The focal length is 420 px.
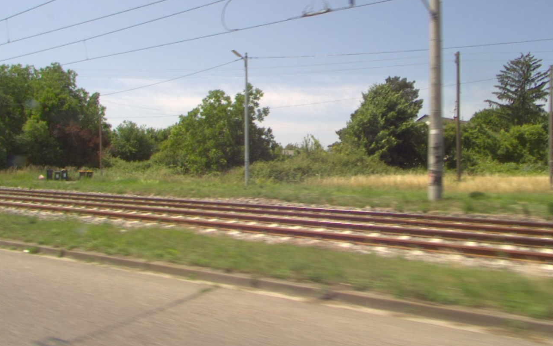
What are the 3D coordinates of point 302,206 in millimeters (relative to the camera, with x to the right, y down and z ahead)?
(912, 1105, 14434)

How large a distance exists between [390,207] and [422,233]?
4.54m

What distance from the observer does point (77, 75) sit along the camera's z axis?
5608cm

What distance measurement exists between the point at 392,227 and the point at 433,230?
1416 mm

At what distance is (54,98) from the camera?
48087mm

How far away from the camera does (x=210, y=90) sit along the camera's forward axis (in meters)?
41.1

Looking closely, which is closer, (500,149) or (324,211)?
(324,211)

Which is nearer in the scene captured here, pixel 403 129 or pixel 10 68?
pixel 403 129

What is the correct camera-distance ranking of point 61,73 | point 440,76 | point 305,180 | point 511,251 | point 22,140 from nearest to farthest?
point 511,251, point 440,76, point 305,180, point 22,140, point 61,73

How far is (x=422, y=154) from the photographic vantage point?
47730 millimetres

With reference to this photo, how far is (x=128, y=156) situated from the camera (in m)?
55.5

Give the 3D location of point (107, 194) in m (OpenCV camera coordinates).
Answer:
(-7.76, 0.96, 19.85)

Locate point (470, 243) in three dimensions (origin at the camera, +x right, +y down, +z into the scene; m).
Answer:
(3.70, 1.30, 7.92)

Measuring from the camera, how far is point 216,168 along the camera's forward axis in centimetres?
3924

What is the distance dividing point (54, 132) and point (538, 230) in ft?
161

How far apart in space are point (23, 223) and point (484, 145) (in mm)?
57273

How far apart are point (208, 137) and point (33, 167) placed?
54.9 ft

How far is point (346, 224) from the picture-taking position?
9.49 metres

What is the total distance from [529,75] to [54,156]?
74.7m

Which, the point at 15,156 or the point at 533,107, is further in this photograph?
the point at 533,107

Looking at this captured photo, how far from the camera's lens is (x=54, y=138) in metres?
47.0

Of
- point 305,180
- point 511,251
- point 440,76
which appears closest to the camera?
point 511,251

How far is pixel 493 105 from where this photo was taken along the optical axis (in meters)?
76.2
